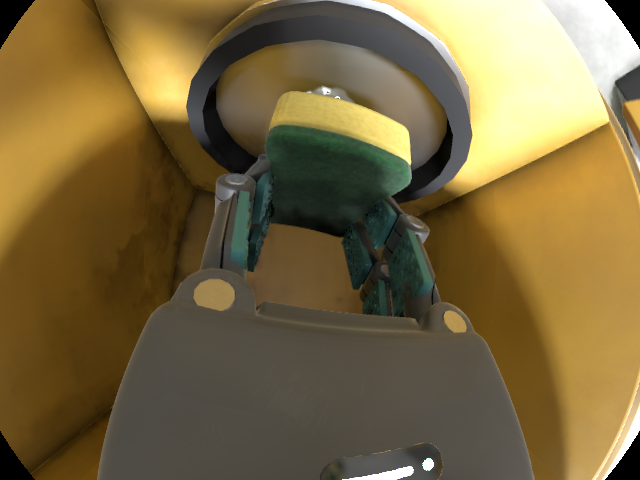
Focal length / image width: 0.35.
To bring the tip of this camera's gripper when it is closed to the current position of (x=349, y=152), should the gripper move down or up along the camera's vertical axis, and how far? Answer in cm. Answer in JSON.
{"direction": "up", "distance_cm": 1.9}

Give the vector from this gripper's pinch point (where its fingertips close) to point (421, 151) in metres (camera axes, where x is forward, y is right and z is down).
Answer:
(0.029, 0.084, -0.057)

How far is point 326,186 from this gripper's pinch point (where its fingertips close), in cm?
2.7

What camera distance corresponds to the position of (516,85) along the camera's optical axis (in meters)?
0.078

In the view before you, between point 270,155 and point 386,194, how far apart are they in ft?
0.180

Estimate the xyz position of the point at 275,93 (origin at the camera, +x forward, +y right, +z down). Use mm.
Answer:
(123, -29, -96)

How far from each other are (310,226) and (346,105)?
9.2cm

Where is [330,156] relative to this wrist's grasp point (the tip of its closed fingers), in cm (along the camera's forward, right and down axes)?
(-4.5, 0.7, -1.9)

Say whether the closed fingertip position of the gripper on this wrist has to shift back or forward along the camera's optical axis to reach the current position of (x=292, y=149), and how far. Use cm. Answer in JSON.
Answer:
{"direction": "back", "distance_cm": 4.8}

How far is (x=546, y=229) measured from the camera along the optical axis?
120mm

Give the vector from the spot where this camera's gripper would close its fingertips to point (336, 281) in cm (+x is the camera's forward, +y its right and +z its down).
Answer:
(26.1, 3.2, 8.6)

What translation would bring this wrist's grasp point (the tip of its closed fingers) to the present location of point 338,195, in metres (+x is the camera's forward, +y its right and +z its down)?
(-0.017, 0.012, -0.009)

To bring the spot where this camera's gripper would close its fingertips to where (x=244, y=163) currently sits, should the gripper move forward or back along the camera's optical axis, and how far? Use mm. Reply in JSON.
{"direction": "forward", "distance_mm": 69}

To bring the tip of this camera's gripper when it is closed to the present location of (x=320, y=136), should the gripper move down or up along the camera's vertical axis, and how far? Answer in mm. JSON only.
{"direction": "up", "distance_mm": 24}

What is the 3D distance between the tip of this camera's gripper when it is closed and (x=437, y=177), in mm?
100

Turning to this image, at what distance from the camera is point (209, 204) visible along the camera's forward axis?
0.361m

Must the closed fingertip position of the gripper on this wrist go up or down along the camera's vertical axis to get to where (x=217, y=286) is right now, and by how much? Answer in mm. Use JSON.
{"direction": "down", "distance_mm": 22}

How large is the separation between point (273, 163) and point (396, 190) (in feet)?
0.181

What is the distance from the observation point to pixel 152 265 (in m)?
0.249

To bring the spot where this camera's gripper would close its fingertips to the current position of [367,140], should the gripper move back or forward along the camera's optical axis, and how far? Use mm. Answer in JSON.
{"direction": "back", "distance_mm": 46}
